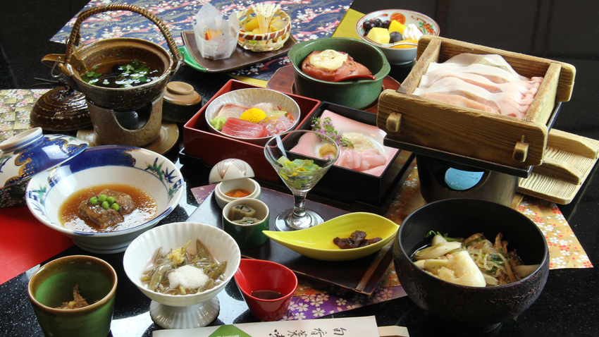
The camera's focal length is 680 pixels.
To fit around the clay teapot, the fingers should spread 6.9 inches.
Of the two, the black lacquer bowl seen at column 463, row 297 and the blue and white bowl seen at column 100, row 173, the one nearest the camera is the black lacquer bowl.
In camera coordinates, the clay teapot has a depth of 36.2 inches.
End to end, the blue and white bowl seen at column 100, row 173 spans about 7.3 inches.
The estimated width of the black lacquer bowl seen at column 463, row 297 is 5.8 inches.
